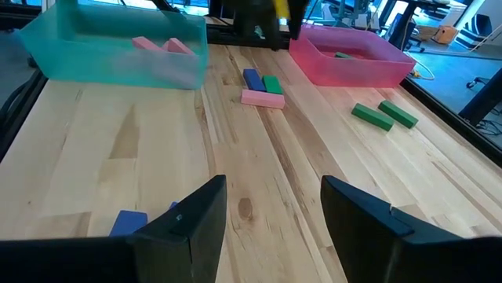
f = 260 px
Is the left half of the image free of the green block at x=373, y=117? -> yes
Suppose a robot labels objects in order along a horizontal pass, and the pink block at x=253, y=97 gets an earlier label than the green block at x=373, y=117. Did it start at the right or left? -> left
